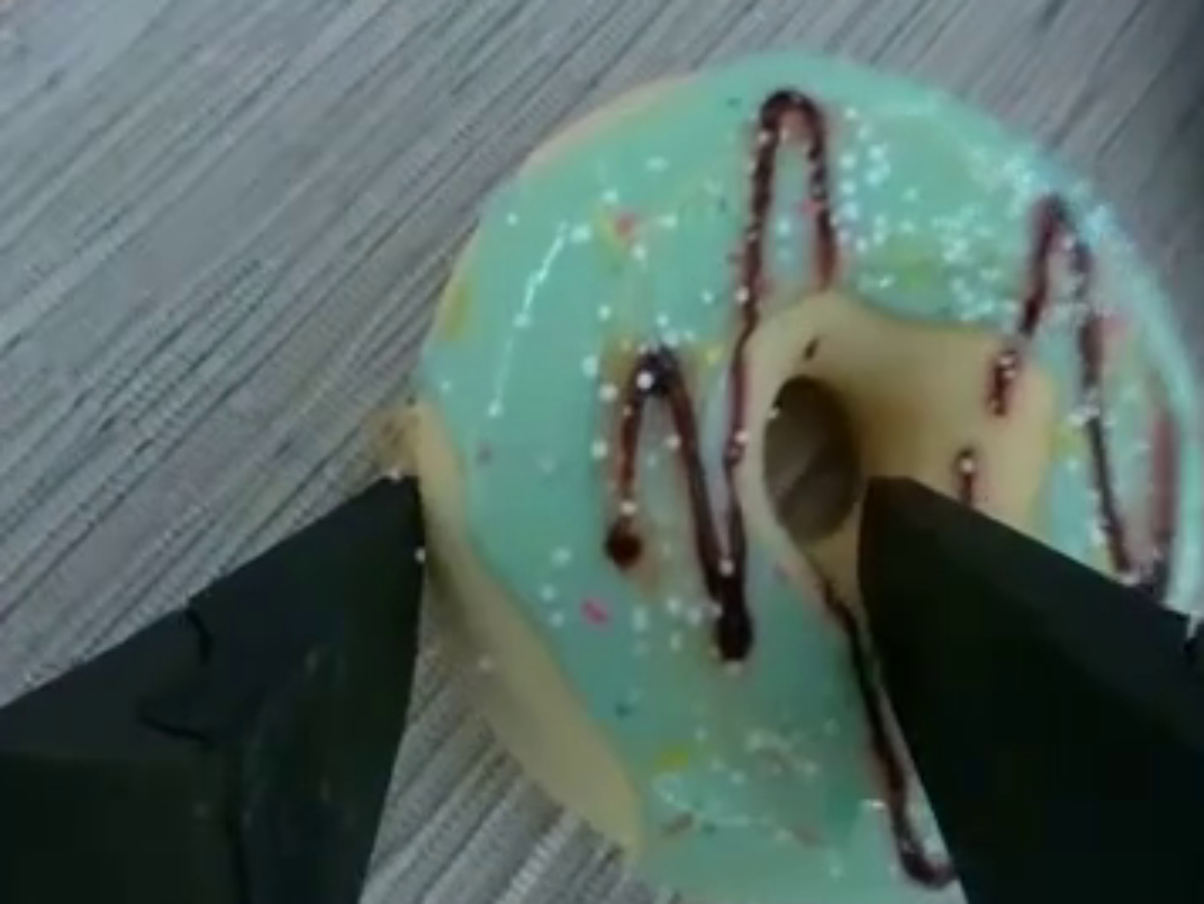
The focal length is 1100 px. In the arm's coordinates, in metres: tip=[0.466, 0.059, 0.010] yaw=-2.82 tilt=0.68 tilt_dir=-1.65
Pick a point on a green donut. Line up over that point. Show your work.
Green donut: at (811, 443)
Going straight down, the gripper lands at: (617, 530)
Gap right in the image ~ 0.020 m
Gap up in the image ~ 0.009 m
Image right, in the arm's axes = (cos(yaw), sin(yaw)) = (cos(-2.82), sin(-2.82)) = (-0.949, -0.316)
Image up, in the arm's axes = (-sin(yaw), cos(yaw)) = (0.316, -0.949)
Move = gap right * image right + gap up * image up = 0.020 * (-0.949, -0.316) + 0.009 * (0.316, -0.949) = (-0.016, -0.015) m
Goal = tip + move = (0.466, 0.059) + (-0.016, -0.015) = (0.450, 0.044) m
Length of the move = sqrt((-0.016)**2 + (-0.015)**2) = 0.022 m
Lined up before moving (within 0.02 m)? 0.022 >= 0.02, so no
